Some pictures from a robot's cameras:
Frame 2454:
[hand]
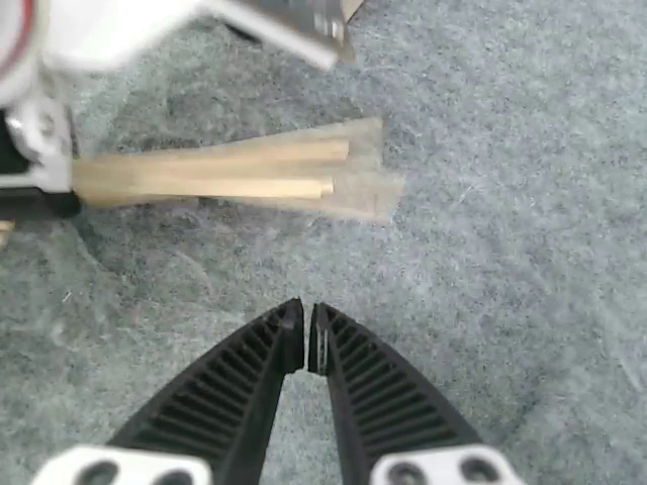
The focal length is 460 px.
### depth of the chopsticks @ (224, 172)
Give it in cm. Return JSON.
{"answer_cm": 18.1}

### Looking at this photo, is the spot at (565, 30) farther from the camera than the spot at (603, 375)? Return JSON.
{"answer": true}

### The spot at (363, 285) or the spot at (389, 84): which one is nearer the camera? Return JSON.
{"answer": "spot at (363, 285)"}

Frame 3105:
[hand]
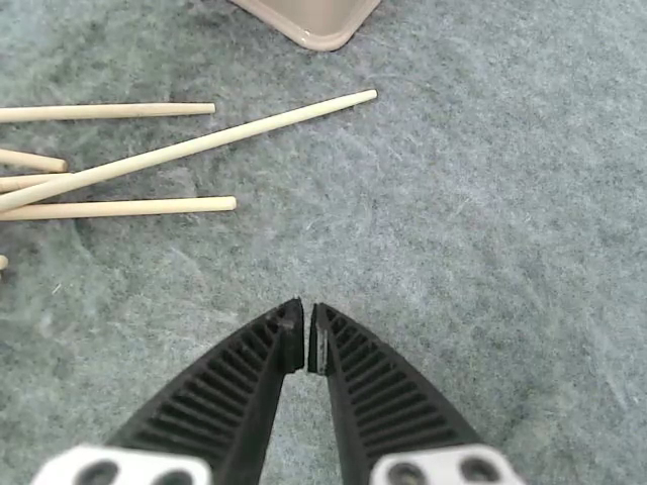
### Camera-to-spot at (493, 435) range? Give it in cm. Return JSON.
{"answer_cm": 18.0}

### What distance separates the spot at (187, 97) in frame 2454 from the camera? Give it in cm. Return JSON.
{"answer_cm": 21.0}

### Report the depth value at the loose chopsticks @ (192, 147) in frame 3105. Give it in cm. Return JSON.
{"answer_cm": 19.5}

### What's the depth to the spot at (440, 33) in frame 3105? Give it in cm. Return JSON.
{"answer_cm": 23.8}

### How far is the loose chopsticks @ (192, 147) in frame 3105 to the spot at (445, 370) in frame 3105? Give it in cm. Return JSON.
{"answer_cm": 13.9}

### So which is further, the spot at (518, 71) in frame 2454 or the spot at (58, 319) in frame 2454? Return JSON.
{"answer": "spot at (518, 71) in frame 2454"}

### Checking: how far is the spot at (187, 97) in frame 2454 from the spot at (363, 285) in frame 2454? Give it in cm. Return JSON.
{"answer_cm": 11.6}

